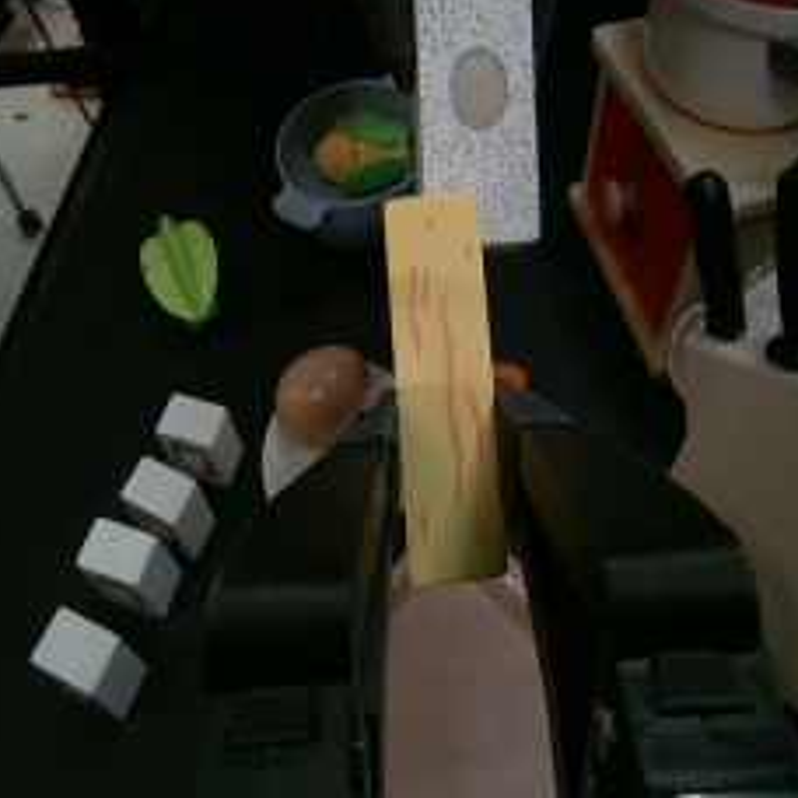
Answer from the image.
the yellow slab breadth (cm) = 2
